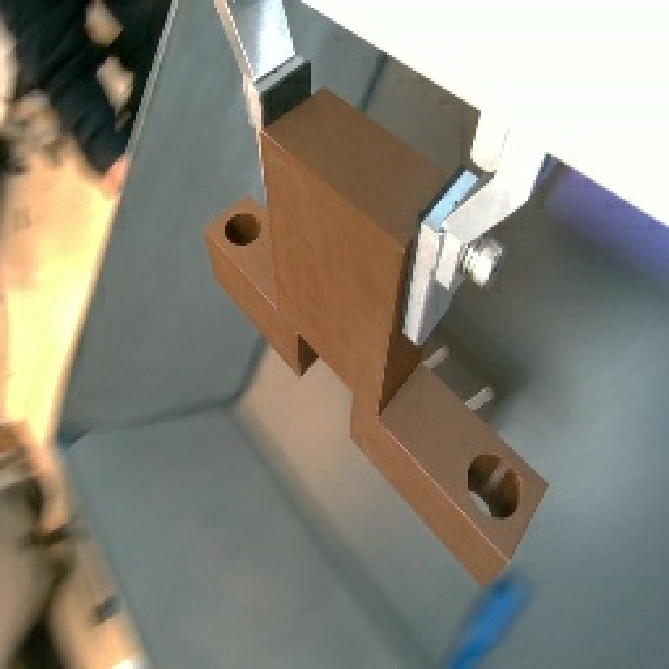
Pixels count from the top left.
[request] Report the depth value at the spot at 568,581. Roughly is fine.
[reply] ~14 in
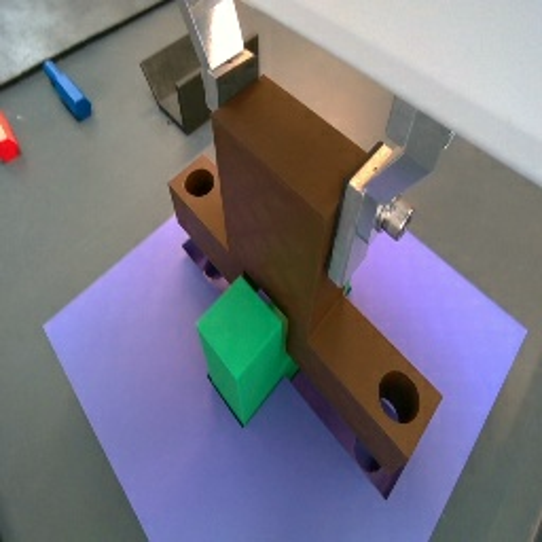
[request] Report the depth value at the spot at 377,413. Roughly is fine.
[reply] ~6 in
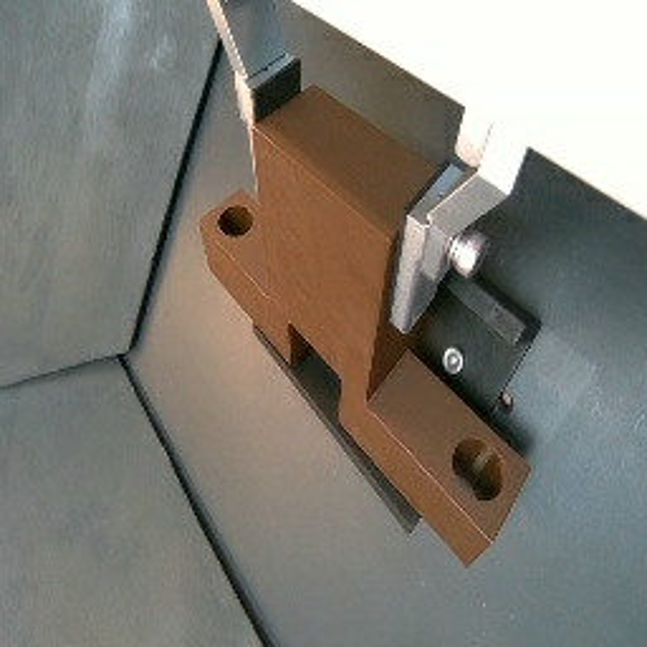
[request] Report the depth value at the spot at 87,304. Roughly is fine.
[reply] ~14 in
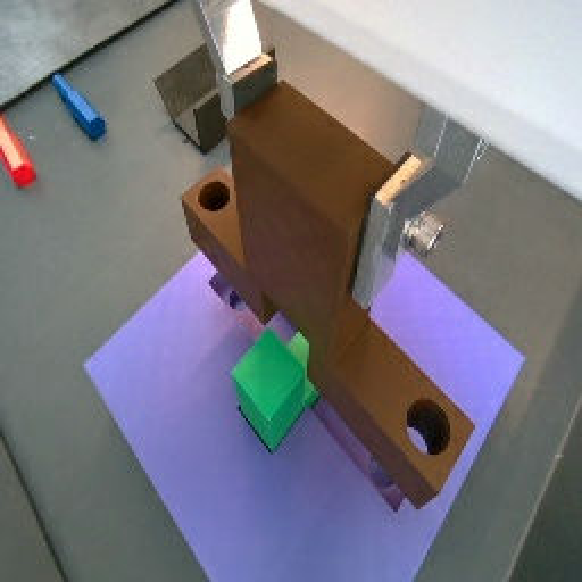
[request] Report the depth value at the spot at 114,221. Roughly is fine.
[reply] ~15 in
